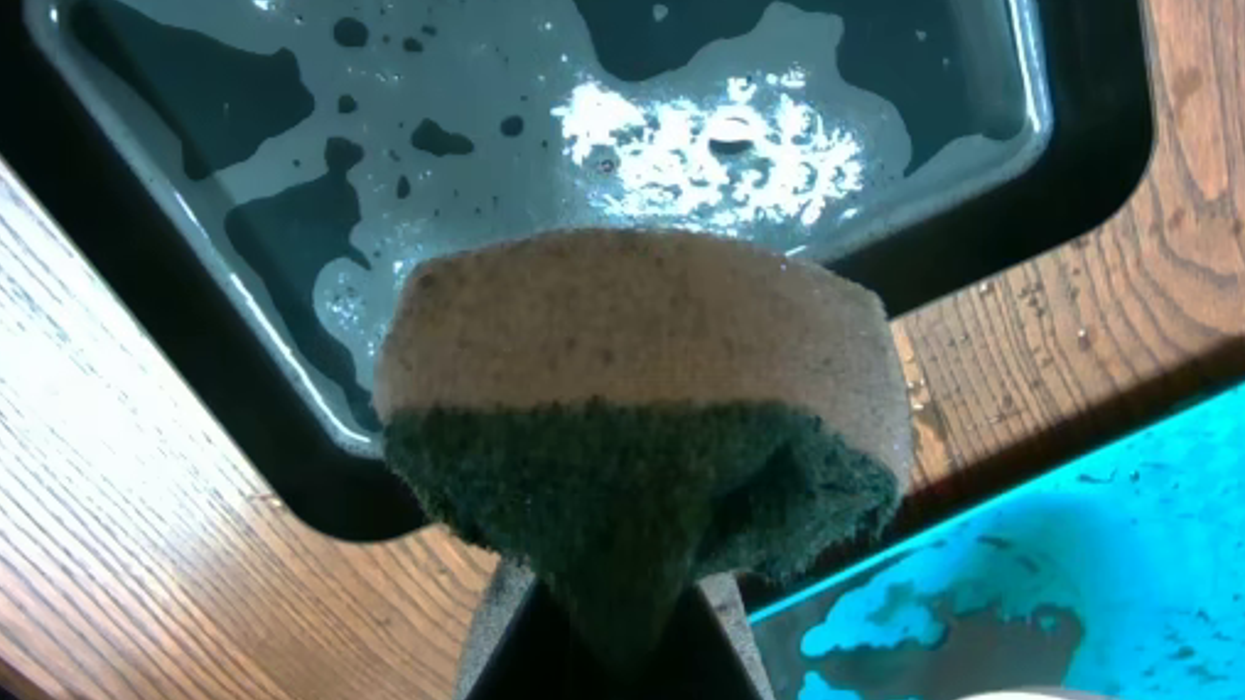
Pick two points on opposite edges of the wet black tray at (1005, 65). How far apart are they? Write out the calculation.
Actual size ≈ 28.5 cm
Opposite edges: (42, 202), (1120, 202)
Size in the image = 1120 - 42 = 1078 px
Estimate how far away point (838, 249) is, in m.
0.26
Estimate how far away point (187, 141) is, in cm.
22.1
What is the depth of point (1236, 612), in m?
0.37
